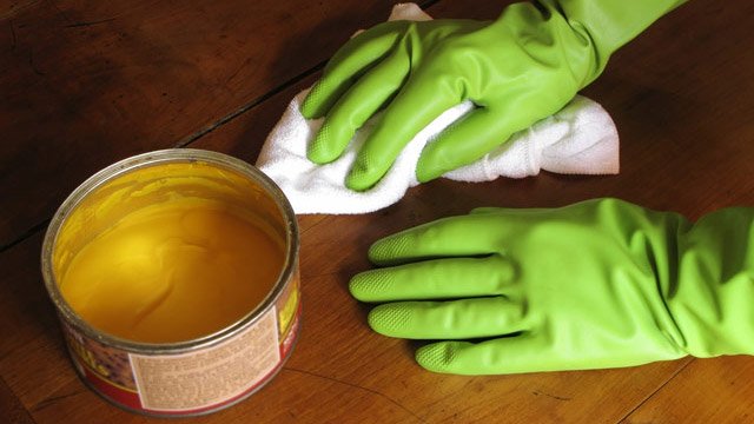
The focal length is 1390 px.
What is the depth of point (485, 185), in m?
0.728
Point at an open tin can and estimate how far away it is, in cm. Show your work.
Position in the image: (204, 349)
Opposite edges: (150, 153), (197, 412)
Apparent span = sqrt((197 - 150)^2 + (412 - 153)^2) = 263 px
True span: about 11.8 cm
Depth = focal length * true span / apparent span = 1390 * 11.8 / 263 = 62.4 cm
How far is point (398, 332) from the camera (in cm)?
66.1
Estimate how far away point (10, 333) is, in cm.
65.5
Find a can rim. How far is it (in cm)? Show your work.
Position in the image: (150, 163)
Opposite edges: (41, 269), (296, 222)
Apparent span = sqrt((296 - 41)^2 + (269 - 222)^2) = 259 px
True span: about 11.6 cm
Depth = focal length * true span / apparent span = 1390 * 11.6 / 259 = 62.3 cm
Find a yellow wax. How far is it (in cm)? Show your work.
Position in the image: (173, 272)
Opposite edges: (63, 293), (282, 251)
Apparent span = sqrt((282 - 63)^2 + (293 - 251)^2) = 223 px
True span: about 10.4 cm
Depth = focal length * true span / apparent span = 1390 * 10.4 / 223 = 64.8 cm
